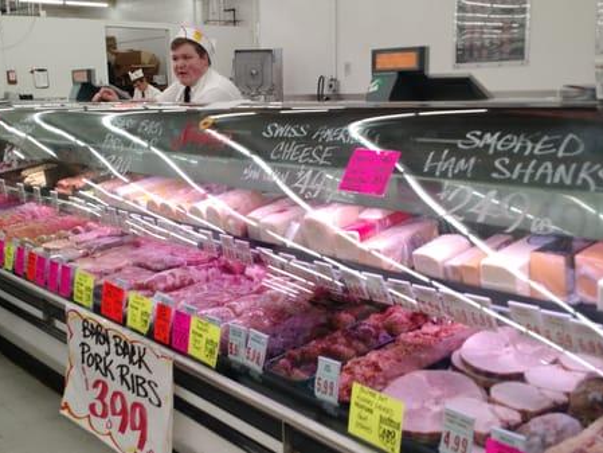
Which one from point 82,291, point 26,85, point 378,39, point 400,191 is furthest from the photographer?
point 26,85

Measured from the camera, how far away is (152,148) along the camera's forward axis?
10.0ft

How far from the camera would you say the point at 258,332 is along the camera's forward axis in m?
2.00

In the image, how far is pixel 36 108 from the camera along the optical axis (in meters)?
3.96

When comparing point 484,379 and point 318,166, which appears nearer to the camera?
point 484,379

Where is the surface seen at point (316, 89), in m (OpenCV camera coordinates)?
(0.23, -2.12, 10.25)

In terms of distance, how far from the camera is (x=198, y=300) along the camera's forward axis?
238 centimetres

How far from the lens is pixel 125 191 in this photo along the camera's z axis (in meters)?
3.06

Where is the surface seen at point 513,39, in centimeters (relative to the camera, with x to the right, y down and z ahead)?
(235, -207, 748)

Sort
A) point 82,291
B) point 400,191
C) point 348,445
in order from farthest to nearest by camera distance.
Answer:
point 82,291
point 400,191
point 348,445

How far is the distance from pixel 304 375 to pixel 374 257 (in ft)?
1.32

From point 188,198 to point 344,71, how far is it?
24.0 ft

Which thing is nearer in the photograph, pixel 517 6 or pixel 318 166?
pixel 318 166

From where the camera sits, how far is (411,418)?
1.60 metres

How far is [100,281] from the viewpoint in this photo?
8.61ft

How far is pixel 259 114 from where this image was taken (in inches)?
100

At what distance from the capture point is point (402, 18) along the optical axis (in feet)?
28.1

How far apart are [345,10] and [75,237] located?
7182 millimetres

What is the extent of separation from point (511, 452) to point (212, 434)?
1.03 metres

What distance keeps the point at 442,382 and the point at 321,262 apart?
0.54 meters

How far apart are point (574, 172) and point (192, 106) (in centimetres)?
192

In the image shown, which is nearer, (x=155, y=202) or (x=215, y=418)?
(x=215, y=418)

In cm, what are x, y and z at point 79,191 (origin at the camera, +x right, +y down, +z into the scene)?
(-115, -18, 337)
